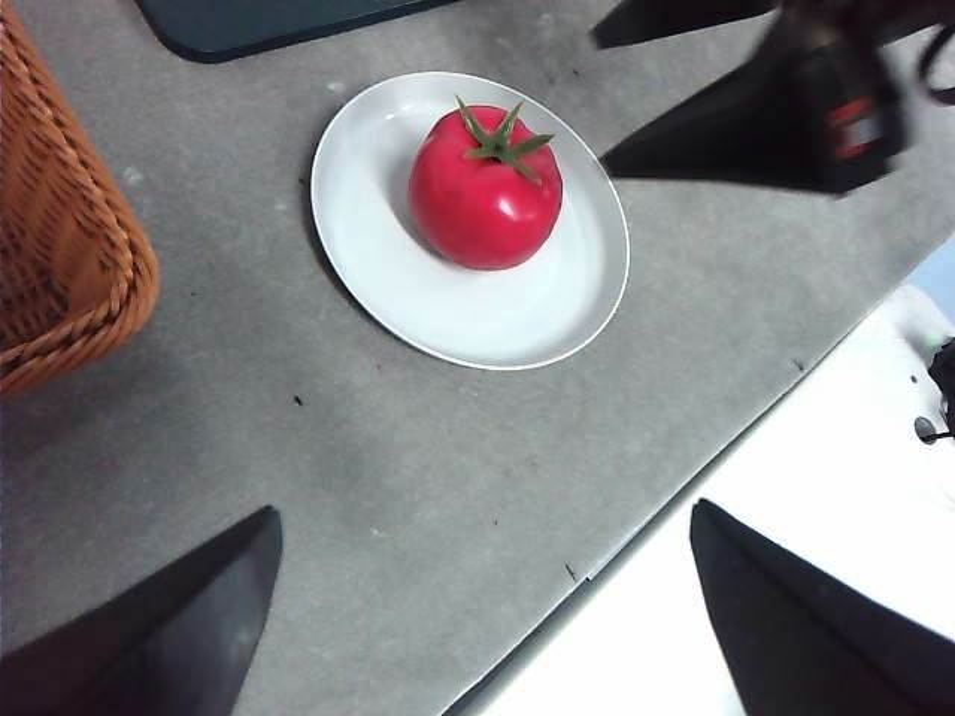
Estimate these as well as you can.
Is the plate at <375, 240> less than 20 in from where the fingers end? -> Yes.
